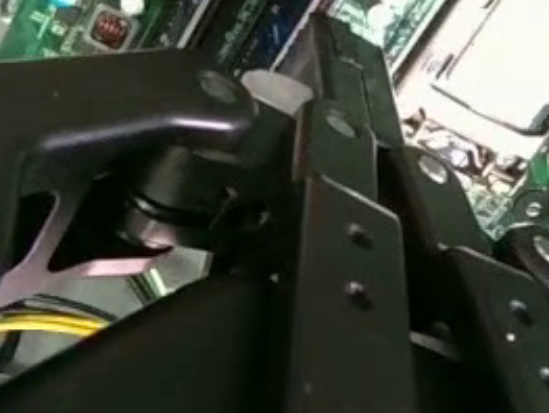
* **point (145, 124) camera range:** 10.3 cm.
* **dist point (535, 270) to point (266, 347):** 5.3 cm.
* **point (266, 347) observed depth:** 8.3 cm.
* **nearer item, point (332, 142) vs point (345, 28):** Point (332, 142).
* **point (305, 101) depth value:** 12.7 cm.
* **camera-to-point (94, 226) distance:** 11.2 cm.
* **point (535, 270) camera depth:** 11.9 cm.
